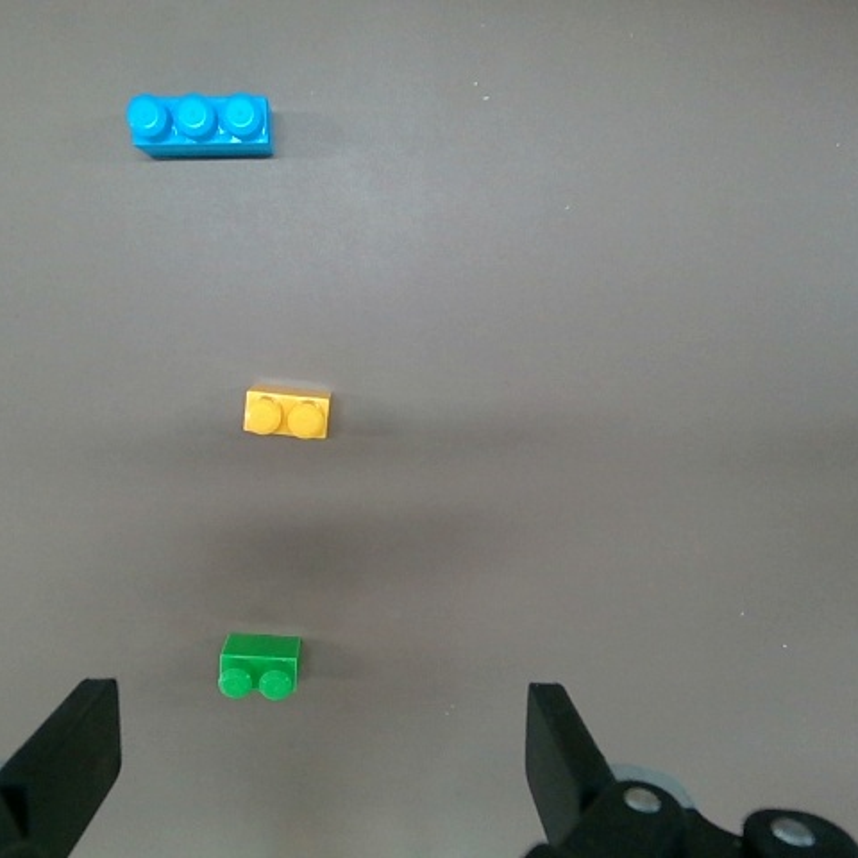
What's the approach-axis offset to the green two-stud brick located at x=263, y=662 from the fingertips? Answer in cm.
38.6 cm
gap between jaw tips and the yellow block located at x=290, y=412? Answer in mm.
367 mm
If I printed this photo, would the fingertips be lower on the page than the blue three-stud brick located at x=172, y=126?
yes
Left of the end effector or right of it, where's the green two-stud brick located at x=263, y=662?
left
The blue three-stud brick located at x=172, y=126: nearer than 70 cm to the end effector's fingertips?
yes
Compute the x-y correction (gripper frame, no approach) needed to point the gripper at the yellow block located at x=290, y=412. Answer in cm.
5.0 cm to the left, 4.9 cm up
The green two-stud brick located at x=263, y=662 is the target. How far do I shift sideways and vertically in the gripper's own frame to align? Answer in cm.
7.7 cm to the left, 15.6 cm down
